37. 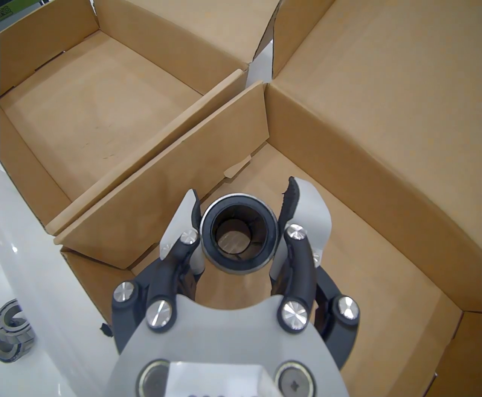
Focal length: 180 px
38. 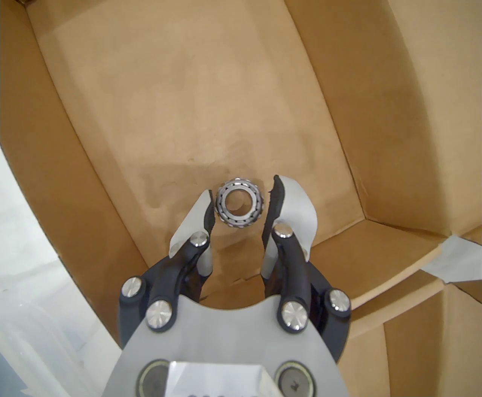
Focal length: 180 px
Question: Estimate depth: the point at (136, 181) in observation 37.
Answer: Approximately 0.125 meters

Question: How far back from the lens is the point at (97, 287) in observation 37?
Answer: Approximately 0.119 meters

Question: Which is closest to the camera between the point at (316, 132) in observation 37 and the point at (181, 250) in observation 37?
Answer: The point at (181, 250) in observation 37

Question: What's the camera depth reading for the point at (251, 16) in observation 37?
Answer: Approximately 0.177 meters

